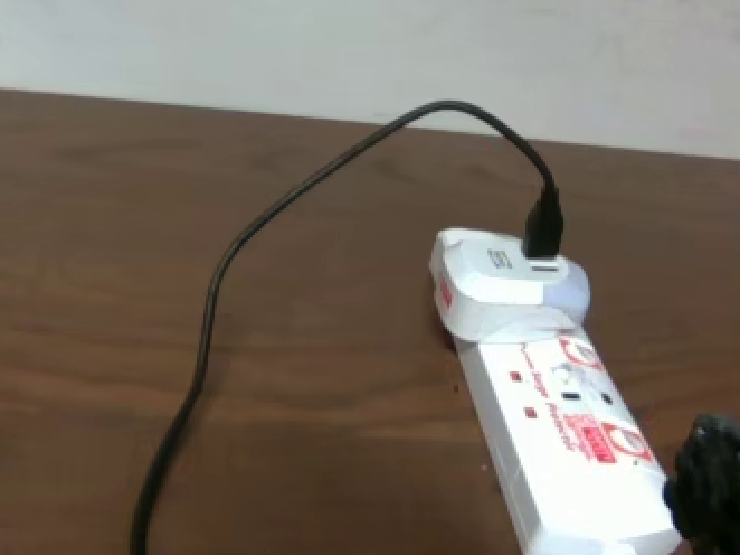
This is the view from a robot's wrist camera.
Robot self-check: advance 40 centimetres in gripper direction; still short of the white adapter? no
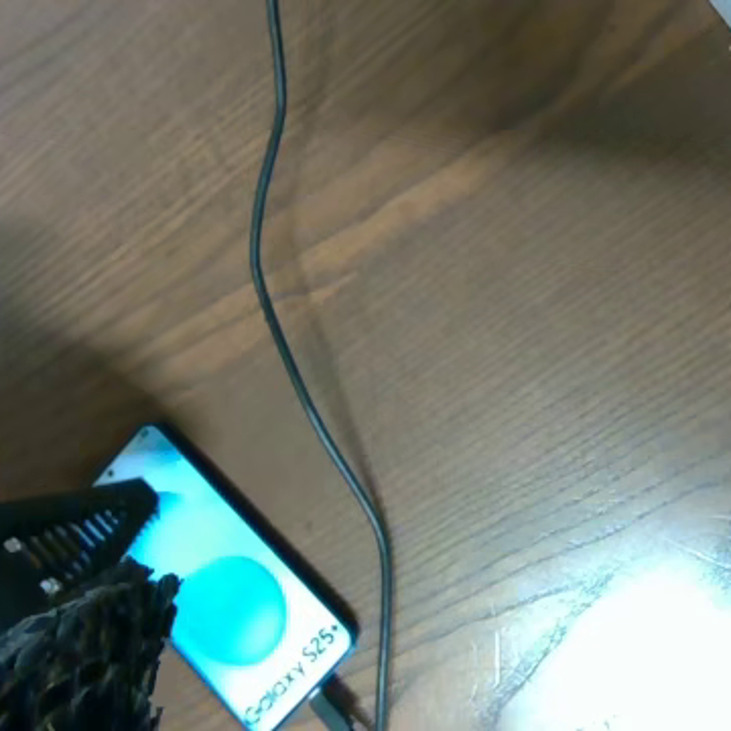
Robot self-check: advance 7 centimetres in gripper direction; still short of the phone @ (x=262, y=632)? yes
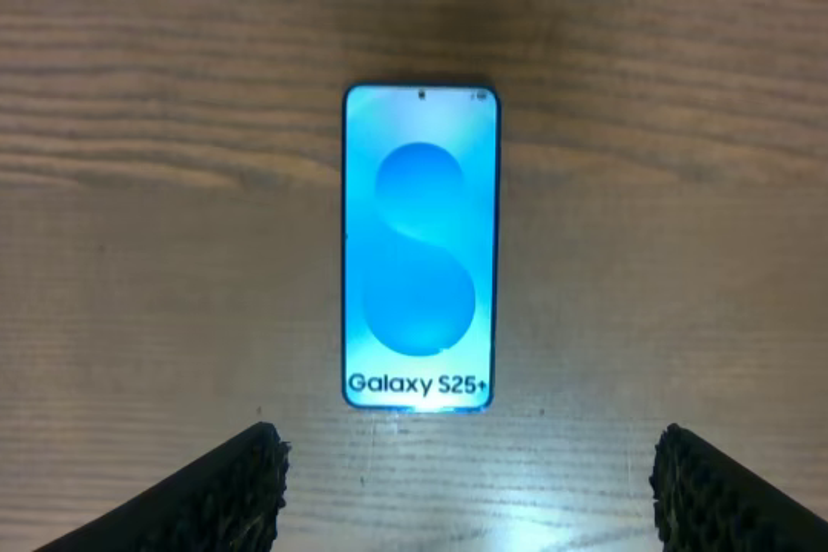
Robot self-check: advance 36 centimetres in gripper direction; still short of the phone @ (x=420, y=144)? no
